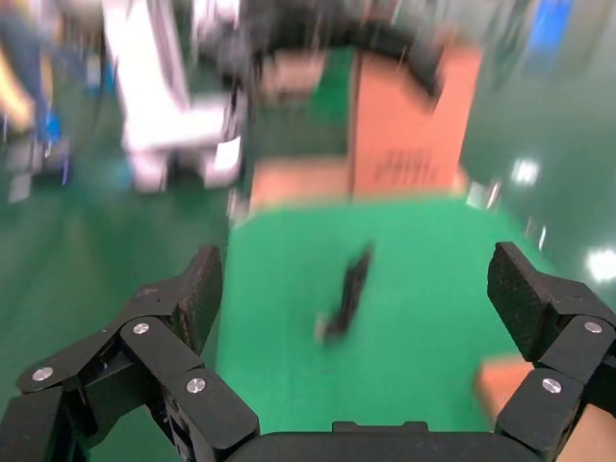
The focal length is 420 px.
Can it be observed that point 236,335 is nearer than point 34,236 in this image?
Yes

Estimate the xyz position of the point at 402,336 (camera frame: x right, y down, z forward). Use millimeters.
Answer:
(137, 152, 596)

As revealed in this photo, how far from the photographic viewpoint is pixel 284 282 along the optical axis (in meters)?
0.68

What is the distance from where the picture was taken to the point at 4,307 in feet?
4.66

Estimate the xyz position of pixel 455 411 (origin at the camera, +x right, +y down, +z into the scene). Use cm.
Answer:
(18.6, 22.7, 51.3)

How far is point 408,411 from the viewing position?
0.52 meters

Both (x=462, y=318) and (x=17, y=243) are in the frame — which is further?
(x=17, y=243)

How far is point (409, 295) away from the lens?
0.65 m

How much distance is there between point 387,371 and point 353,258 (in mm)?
208

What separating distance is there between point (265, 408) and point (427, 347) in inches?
9.28

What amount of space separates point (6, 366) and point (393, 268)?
1.21 meters

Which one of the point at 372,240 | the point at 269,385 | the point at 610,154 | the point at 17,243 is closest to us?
the point at 269,385

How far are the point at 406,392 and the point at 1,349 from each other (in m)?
1.30

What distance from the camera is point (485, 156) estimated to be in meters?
0.96

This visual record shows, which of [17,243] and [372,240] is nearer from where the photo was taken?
[372,240]

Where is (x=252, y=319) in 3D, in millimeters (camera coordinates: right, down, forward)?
(-82, 132, 631)

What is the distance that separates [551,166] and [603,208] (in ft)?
0.51

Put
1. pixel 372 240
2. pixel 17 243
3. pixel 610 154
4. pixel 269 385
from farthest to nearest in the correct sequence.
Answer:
pixel 17 243 → pixel 610 154 → pixel 372 240 → pixel 269 385

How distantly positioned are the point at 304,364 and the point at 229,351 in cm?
10.8

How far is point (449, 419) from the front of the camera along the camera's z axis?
1.662ft

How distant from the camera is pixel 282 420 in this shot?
1.698 feet

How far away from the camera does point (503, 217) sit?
0.78 meters

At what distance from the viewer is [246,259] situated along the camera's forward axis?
71.9 cm
